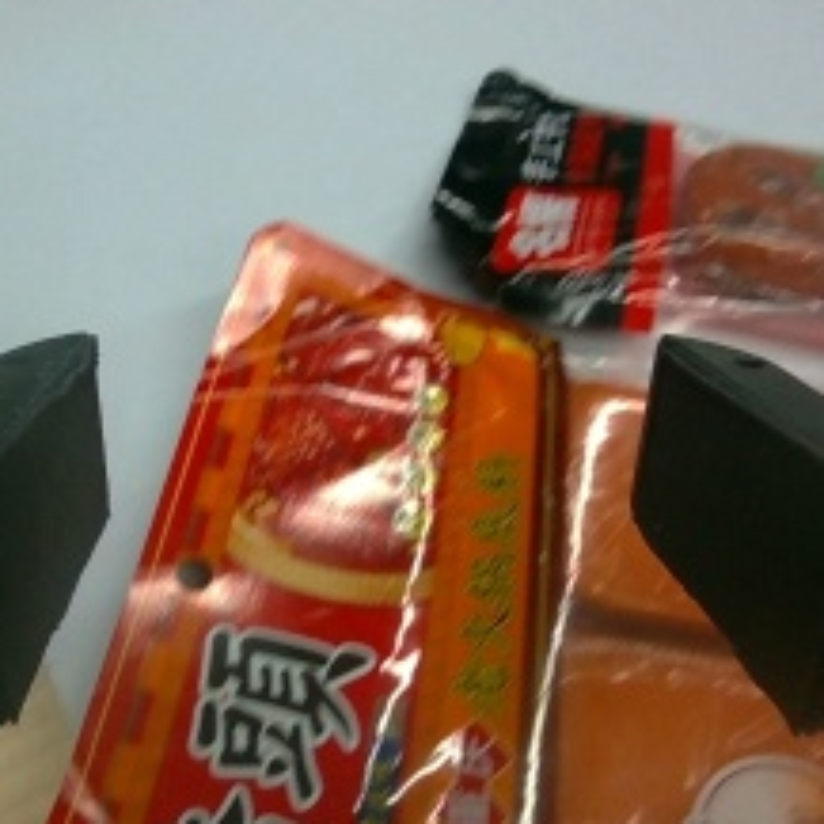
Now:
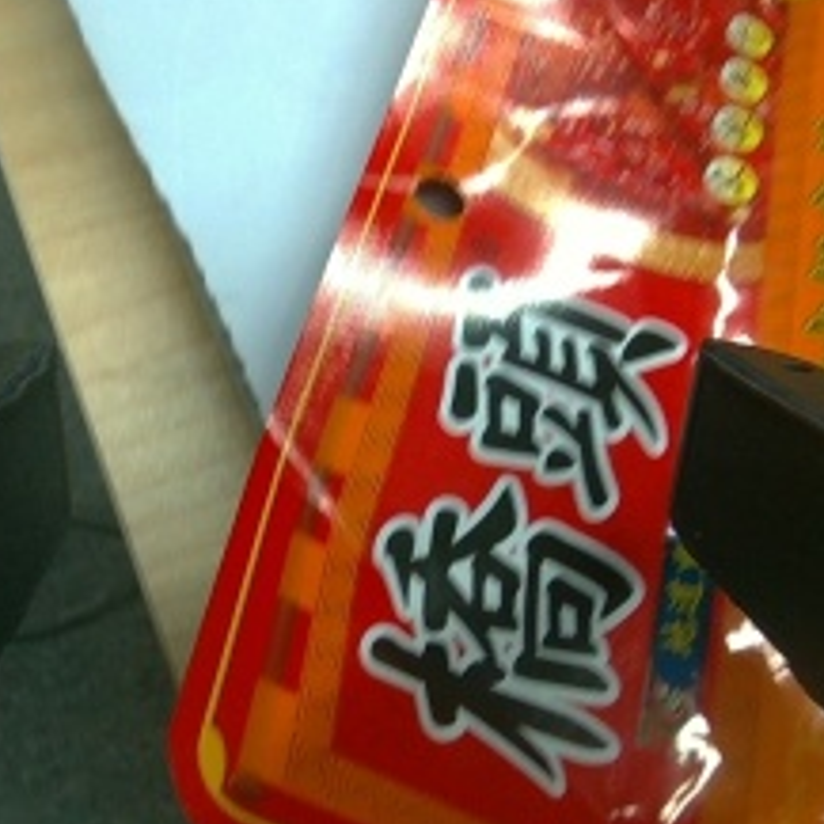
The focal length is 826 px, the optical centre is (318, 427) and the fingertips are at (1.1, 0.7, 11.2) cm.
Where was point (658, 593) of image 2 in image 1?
out of view
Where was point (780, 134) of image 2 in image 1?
[449, 476]
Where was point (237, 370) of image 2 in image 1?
[61, 715]
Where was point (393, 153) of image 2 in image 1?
[158, 549]
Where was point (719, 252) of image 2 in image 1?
[403, 579]
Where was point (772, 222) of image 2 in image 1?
[441, 549]
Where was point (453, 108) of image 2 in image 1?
[202, 505]
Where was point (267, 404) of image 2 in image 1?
[72, 750]
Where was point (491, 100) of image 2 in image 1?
[232, 492]
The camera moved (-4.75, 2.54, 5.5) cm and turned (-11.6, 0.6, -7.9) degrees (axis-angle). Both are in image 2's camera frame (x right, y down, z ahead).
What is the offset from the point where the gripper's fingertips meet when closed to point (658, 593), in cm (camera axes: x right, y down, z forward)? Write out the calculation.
Same point in image 1: out of view, so can't triangulate
Depth by eye ≈ 10.3 cm
Right of the camera = (x − centre x) × depth ÷ focal length = (658 − 318) × 10.3 ÷ 826 = 4.2 cm
Down from the camera = (y − centre y) × depth ÷ focal length = (593 − 427) × 10.3 ÷ 826 = 2.1 cm
Offset = (right, down, depth) − fingertips = (4.2, 2.1, 10.3) − (1.1, 0.7, 11.2) = (3.1, 1.4, -0.9) cm
Would the fingertips close on that exact spot? maybe
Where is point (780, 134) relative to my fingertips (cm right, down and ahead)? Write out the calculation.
Same point in image 1: (449, 476)
Lens distortion: small
Without the rotation = (449, 476) rotated by (11.6, -0.6, 7.9) degrees = (445, 326)
Disparity in x = 445 − 780 = -335 px
Pixels from centre = 445 − 318 = 127 px
Depth = (focal length × move right − pixels from centre × move ahead) ÷ disparity = (826 × (-4.75) − 127 × 5.5) ÷ (-335) = (-3923.5 − 698.5) ÷ (-335) = -4622 ÷ (-335) = 13.8 cm
Right of the camera = (x − centre x) × depth ÷ focal length = (780 − 318) × 13.8 ÷ 826 = 7.7 cm
Down from the camera = (y − centre y) × depth ÷ focal length = (134 − 427) × 13.8 ÷ 826 = -4.9 cm
Offset = (right, down, depth) − fingertips = (7.7, -4.9, 13.8) − (1.1, 0.7, 11.2) = (6.6, -5.6, 2.6) cm
Would the fingertips close on that exact spot? no
